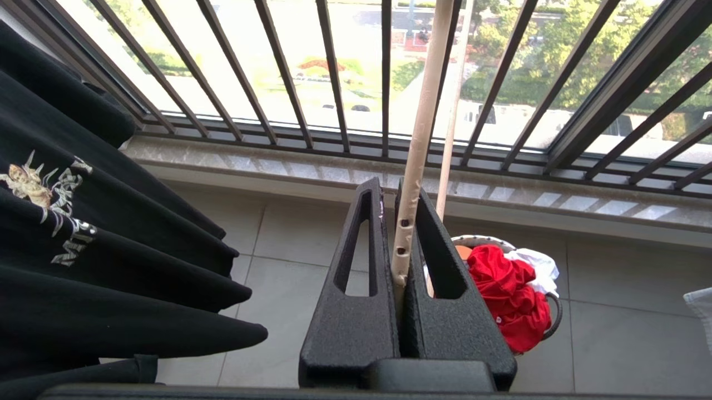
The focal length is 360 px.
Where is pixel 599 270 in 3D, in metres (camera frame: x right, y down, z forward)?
(0.880, 0.244, 1.320)

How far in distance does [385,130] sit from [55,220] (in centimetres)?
86.3

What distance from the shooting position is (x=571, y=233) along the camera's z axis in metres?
1.354

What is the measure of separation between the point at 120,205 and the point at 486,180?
3.401 feet

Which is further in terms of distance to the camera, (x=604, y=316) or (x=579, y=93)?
(x=604, y=316)

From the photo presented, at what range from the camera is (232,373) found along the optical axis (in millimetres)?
1316

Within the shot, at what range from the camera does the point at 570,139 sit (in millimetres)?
1014

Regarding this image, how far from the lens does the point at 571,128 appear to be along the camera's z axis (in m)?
1.023

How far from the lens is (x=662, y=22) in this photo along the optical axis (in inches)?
26.41

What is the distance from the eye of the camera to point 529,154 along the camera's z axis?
3.857 ft

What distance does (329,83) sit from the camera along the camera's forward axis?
0.984 m

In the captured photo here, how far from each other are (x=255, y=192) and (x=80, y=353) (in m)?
1.181

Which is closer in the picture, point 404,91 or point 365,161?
point 404,91

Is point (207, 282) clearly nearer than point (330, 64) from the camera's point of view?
Yes

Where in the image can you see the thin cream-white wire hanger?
(414, 149)

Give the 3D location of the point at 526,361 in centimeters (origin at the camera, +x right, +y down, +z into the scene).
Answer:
(57.0, 53.8, 122.6)

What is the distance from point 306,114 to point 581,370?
124.1 centimetres

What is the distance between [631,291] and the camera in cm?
128.7
